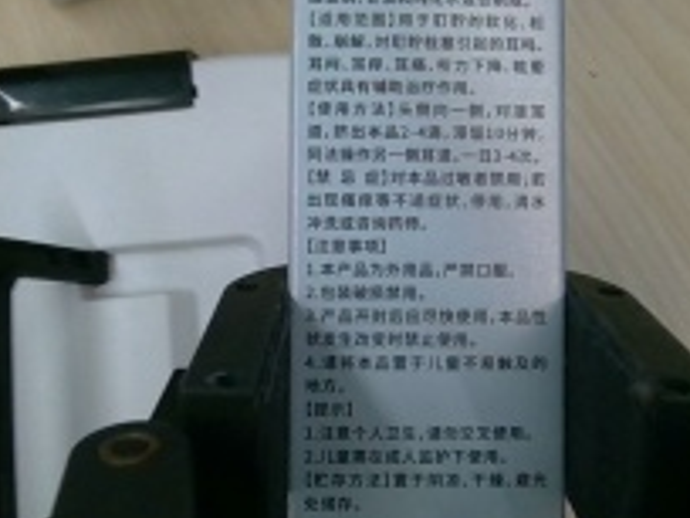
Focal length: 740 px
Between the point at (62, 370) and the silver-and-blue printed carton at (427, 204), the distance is 175 mm.
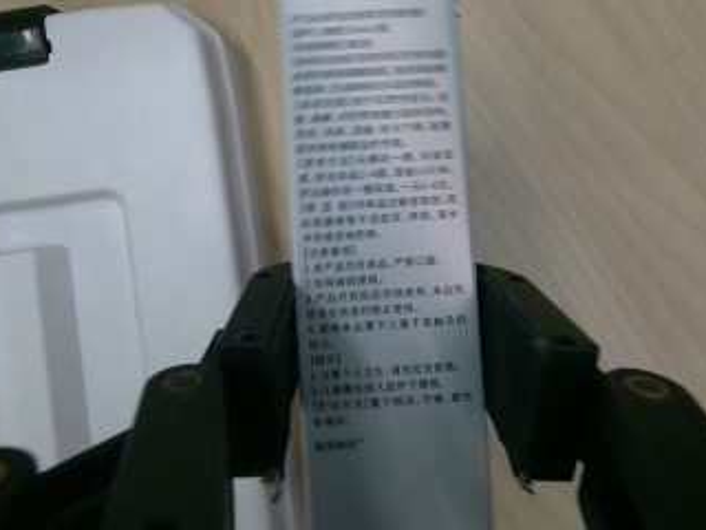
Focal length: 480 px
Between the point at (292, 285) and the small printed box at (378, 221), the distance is 20 mm.
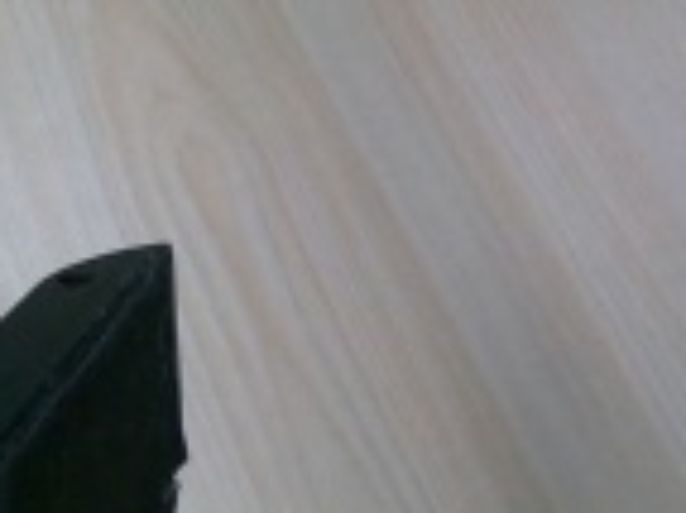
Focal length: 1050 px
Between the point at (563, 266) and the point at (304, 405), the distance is 66 mm.
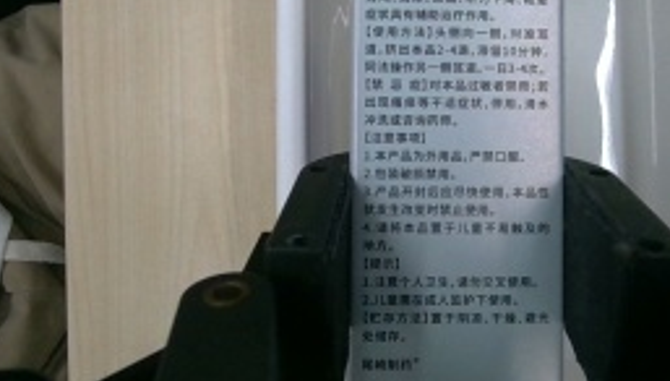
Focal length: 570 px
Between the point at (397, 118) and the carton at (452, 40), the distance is 16 mm.
